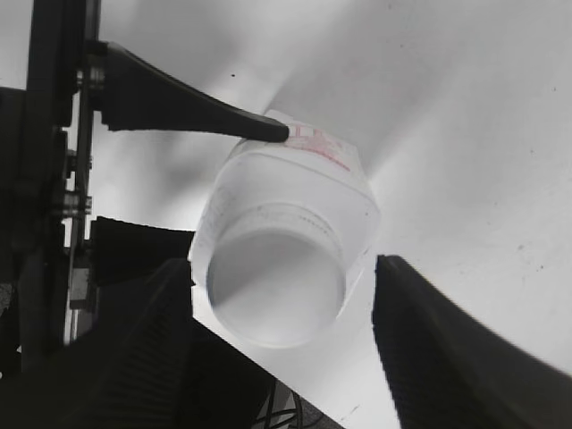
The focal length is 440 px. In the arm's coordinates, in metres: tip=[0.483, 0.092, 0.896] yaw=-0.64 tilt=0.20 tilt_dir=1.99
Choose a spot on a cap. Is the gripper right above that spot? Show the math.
Cap: pixel (273, 286)
Going straight down, the gripper lands at: (283, 290)
Gap right in the image ~ -0.002 m
Gap up in the image ~ 0.003 m
Image right, in the arm's axes = (cos(yaw), sin(yaw)) = (cos(-0.64), sin(-0.64)) = (0.802, -0.597)
Image up, in the arm's axes = (-sin(yaw), cos(yaw)) = (0.597, 0.802)
Move = gap right * image right + gap up * image up = -0.002 * (0.802, -0.597) + 0.003 * (0.597, 0.802) = (0.000, 0.004) m
Target = tip + move = (0.483, 0.092) + (0.000, 0.004) = (0.483, 0.096) m
Distance to move = sqrt(0.000**2 + 0.004**2) = 0.004 m
Lined up (within 0.02 m)? 0.004 < 0.02, so yes
